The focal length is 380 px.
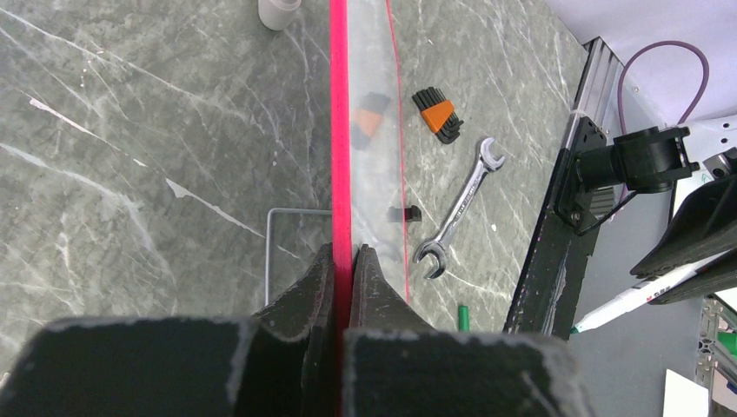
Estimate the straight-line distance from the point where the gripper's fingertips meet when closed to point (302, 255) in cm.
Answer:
23.7

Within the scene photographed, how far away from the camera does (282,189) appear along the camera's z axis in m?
0.38

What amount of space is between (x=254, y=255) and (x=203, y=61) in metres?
0.19

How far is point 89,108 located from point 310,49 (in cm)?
21.9

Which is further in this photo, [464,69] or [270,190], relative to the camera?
[464,69]

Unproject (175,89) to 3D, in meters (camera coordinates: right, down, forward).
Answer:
(-0.175, -0.110, 0.340)

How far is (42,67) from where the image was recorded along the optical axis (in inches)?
11.60

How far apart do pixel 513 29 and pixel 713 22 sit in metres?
0.35

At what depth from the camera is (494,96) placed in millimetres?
547

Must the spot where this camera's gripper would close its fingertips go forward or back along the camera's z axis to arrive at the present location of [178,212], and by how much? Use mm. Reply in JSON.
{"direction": "forward", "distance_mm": 179}

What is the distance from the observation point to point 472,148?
20.14 inches

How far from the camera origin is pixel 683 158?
47.7cm

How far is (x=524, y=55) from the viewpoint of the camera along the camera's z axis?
59.5 cm

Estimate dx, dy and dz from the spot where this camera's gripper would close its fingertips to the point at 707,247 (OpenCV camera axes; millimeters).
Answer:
(184, 2, 45)

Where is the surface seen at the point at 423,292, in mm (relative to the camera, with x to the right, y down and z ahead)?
(66, 96, 443)

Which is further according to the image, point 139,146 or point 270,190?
point 270,190

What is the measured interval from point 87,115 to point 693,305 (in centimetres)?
103.7

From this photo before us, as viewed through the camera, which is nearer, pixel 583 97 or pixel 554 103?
pixel 554 103

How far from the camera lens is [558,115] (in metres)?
0.62

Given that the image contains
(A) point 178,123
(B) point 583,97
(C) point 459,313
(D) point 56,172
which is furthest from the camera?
(B) point 583,97

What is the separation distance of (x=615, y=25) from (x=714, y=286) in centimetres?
68.1

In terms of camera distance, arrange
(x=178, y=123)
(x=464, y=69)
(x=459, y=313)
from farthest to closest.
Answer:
1. (x=464, y=69)
2. (x=459, y=313)
3. (x=178, y=123)

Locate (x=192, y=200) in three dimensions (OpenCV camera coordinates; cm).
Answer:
(-15.7, -1.0, 33.5)

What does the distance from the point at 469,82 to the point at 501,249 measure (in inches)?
9.38

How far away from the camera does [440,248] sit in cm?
45.5

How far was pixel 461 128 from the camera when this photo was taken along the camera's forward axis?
0.51 meters

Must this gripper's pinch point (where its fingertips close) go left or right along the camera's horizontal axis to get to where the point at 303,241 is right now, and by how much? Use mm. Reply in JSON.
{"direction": "left", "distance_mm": 58}
